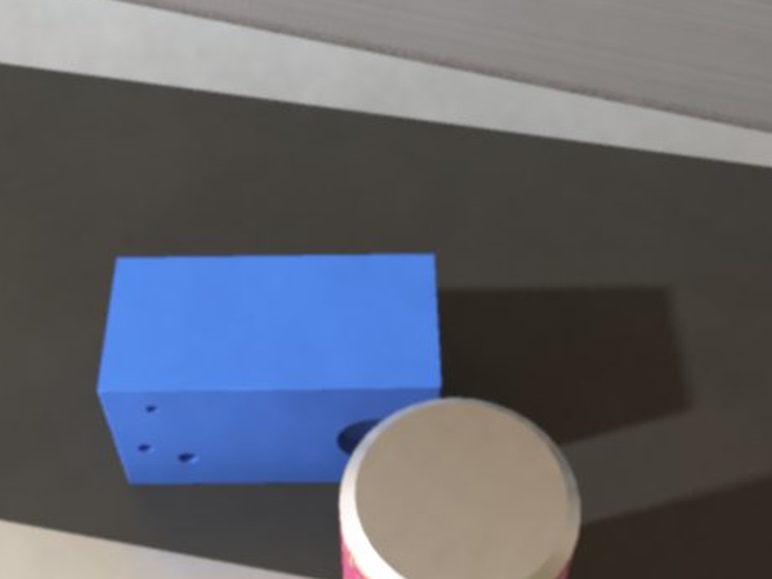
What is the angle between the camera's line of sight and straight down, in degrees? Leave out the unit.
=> 36
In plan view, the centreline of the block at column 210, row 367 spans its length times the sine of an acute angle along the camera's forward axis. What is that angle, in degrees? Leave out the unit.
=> 1
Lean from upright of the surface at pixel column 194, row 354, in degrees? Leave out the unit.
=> 90
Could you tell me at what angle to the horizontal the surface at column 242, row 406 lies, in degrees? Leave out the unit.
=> 90
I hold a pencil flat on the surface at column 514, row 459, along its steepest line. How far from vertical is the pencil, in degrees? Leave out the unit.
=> 90
